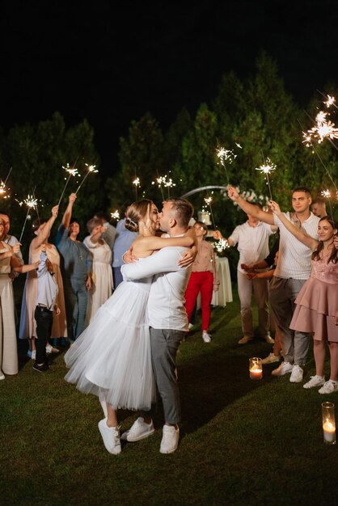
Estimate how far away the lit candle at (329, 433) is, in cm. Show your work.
Opposite edges: (328, 421), (329, 444)
Actual size ≈ 19.7 cm
Size in the image = √((329 - 328)² + (444 - 421)²) = 23 px
Focal length ≈ 520 px
Distance from the camera = focal length · actual size / size in the image = 520 · 19.7 / 23 = 445.4 cm
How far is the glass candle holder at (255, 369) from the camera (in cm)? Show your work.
Opposite edges: (255, 357), (255, 379)
Actual size ≈ 28.1 cm
Size in the image = 379 - 357 = 22 px
Distance from the camera = focal length · actual size / size in the image = 520 · 28.1 / 22 = 664.2 cm
